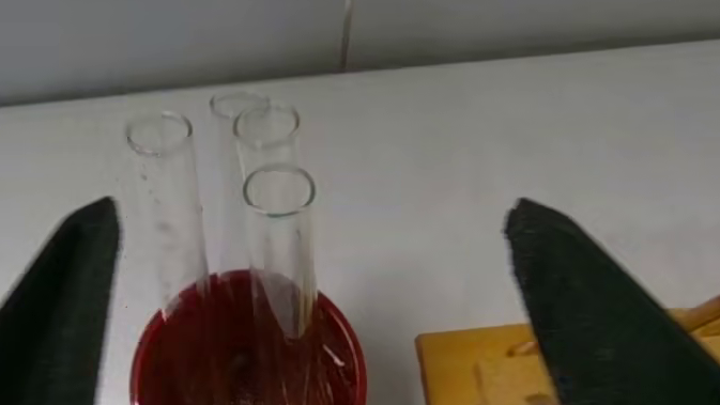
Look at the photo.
- Could you tell me how far apart the spot at pixel x=699, y=154 and the spot at pixel x=531, y=154 really are?
- Just about 9.0 centimeters.
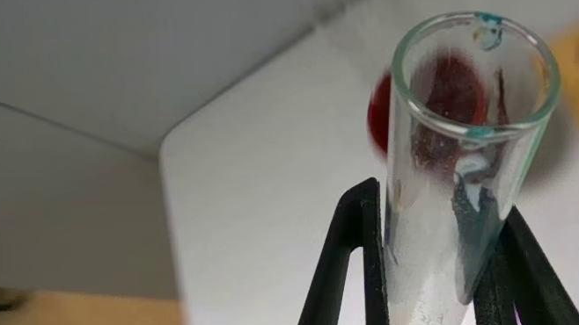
- Could you tell me how far apart the spot at pixel x=101, y=43 and the spot at pixel x=279, y=284 really are?
- Just about 26.2 centimeters.
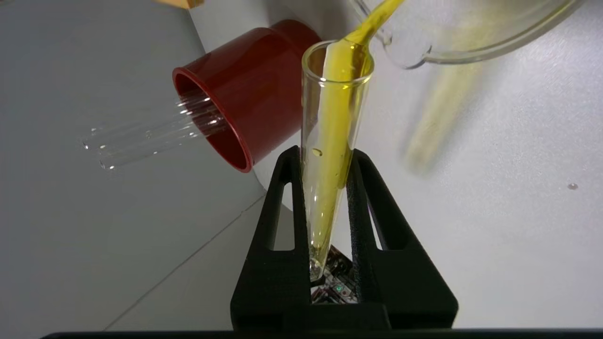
- Could you tell me how far apart the spot at pixel x=241, y=107 and the spot at pixel x=130, y=97 really are?
- Just about 24.6 centimeters.
